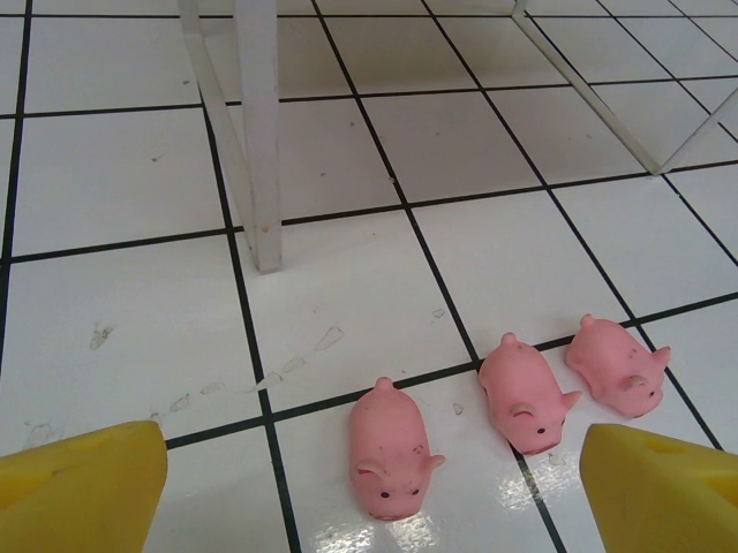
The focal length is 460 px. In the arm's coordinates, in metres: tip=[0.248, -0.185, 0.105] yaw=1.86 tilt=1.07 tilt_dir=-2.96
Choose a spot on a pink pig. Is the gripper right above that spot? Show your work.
Pink pig: pixel (393, 463)
Where the gripper would land: (323, 510)
Offset right in the image ≈ 0.021 m
Offset up in the image ≈ 0.012 m
Image right, in the arm's axes = (cos(yaw), sin(yaw)) = (cos(1.86), sin(1.86)) = (-0.285, 0.958)
Image up, in the arm's axes = (-sin(yaw), cos(yaw)) = (-0.958, -0.285)
Move = offset right × image right + offset up × image up = 0.021 × (-0.285, 0.958) + 0.012 × (-0.958, -0.285) = (-0.017, 0.017) m
Target = tip + move = (0.248, -0.185) + (-0.017, 0.017) = (0.231, -0.168) m
Length of the move = √((-0.017)² + 0.017²) = 0.024 m
Lined up (within 0.02 m)? 0.024 ≥ 0.02, so no
